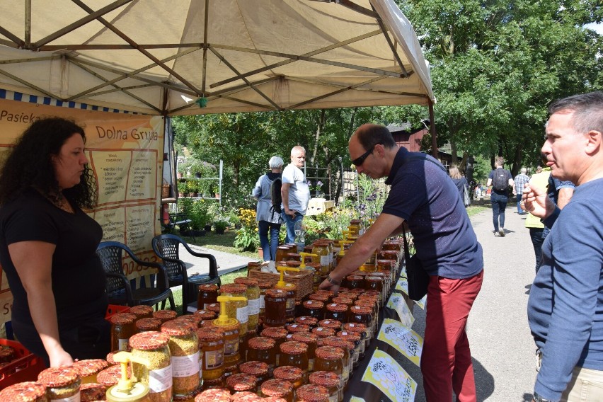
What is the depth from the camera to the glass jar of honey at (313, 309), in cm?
236.7
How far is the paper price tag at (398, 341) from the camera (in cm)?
251.0
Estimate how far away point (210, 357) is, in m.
1.561
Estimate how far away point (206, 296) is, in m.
2.291
